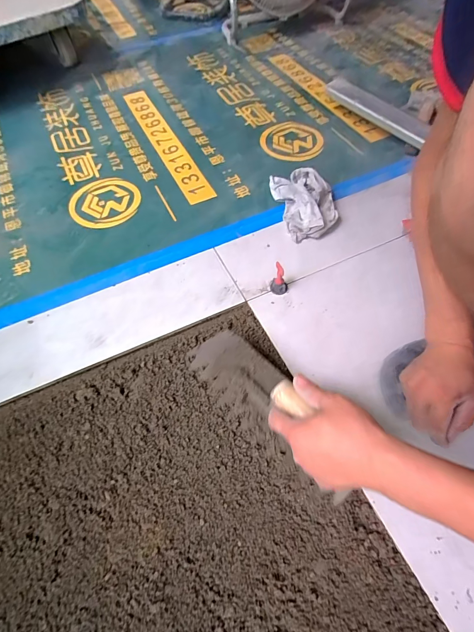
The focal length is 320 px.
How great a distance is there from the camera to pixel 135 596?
344mm

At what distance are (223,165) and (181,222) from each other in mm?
221

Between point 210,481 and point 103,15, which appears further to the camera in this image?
point 103,15

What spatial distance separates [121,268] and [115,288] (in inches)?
1.94

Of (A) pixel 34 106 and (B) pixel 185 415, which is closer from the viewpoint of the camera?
(B) pixel 185 415

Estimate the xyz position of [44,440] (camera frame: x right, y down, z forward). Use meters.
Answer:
(-0.287, 0.193, 0.461)

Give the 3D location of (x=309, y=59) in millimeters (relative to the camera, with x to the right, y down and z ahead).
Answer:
(244, -827, 1148)

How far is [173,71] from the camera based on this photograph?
1.135 m

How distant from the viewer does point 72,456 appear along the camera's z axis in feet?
1.461

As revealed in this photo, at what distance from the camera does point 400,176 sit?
0.770 metres

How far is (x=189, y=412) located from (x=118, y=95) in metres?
1.029

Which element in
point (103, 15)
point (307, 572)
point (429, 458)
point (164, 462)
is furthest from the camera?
point (103, 15)

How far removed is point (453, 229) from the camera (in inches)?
8.17

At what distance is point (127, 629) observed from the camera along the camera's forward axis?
327 millimetres

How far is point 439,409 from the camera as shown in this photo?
365 mm

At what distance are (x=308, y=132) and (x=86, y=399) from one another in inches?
33.26

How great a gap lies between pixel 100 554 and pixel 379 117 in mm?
1035

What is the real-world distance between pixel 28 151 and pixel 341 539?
3.649ft

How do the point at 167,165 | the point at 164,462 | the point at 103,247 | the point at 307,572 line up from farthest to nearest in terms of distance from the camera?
the point at 167,165, the point at 103,247, the point at 164,462, the point at 307,572

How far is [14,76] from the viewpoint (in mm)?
1121

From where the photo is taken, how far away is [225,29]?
125.9 cm

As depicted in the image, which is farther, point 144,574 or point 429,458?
point 144,574

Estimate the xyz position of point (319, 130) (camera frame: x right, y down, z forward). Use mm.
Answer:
(224, -478, 899)
